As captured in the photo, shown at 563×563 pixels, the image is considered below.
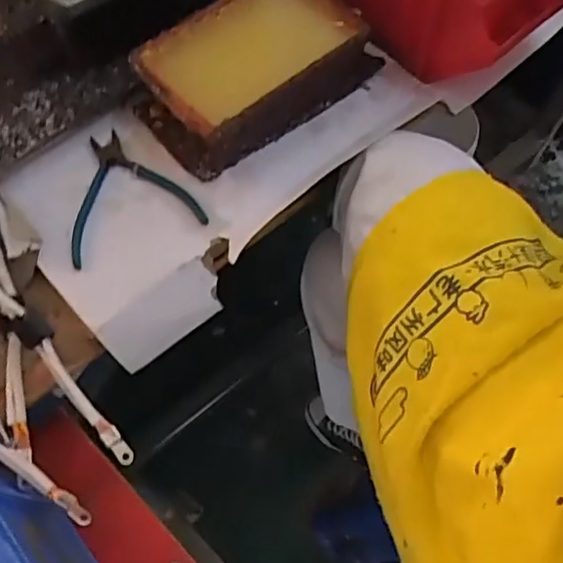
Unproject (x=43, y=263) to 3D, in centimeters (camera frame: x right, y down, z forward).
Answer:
(-21.8, -1.7, 55.7)

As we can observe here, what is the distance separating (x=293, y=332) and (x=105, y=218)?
0.92 metres

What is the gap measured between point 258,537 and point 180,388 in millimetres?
316

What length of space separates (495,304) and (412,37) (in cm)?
29.9

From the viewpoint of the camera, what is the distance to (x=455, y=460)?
435mm

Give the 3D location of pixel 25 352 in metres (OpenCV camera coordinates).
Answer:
(-0.226, 0.063, 0.540)

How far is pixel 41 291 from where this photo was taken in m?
0.56

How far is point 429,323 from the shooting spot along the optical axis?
0.48 meters

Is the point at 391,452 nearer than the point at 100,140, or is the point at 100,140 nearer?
the point at 391,452

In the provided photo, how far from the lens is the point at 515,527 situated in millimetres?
396

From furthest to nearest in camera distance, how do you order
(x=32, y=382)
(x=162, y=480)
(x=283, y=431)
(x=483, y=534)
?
(x=283, y=431), (x=162, y=480), (x=32, y=382), (x=483, y=534)

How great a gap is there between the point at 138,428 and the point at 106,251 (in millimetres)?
696

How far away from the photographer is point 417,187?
0.54 m

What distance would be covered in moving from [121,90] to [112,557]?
1.477ft

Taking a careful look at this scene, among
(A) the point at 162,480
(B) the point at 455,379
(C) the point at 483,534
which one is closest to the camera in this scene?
(C) the point at 483,534

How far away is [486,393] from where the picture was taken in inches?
17.47

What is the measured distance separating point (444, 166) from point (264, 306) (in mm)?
927

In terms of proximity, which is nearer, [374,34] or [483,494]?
[483,494]

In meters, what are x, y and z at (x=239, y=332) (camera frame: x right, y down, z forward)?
(-0.099, 0.117, 1.427)

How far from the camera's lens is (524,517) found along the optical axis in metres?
0.40

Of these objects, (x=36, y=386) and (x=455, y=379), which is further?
(x=36, y=386)

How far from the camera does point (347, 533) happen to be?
0.97 m

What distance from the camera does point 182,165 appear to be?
1.978 feet
